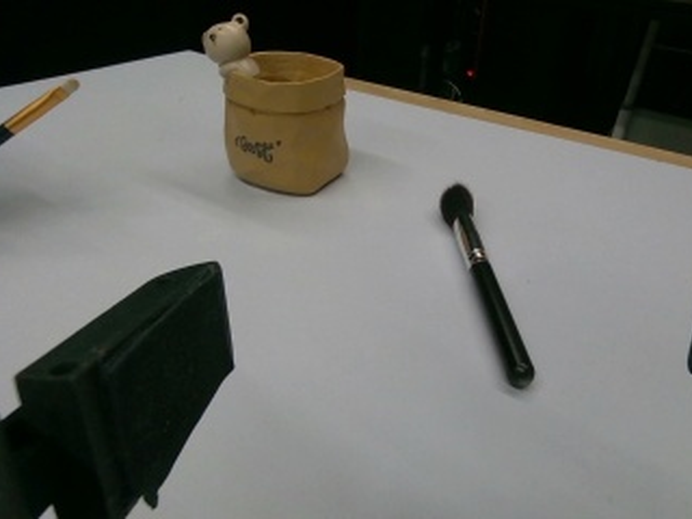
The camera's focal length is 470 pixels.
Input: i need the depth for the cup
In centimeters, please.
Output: 28.9 cm
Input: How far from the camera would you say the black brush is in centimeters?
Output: 22.8 cm
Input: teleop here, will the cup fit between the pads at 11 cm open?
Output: yep
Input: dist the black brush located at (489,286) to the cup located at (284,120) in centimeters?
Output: 16.5 cm
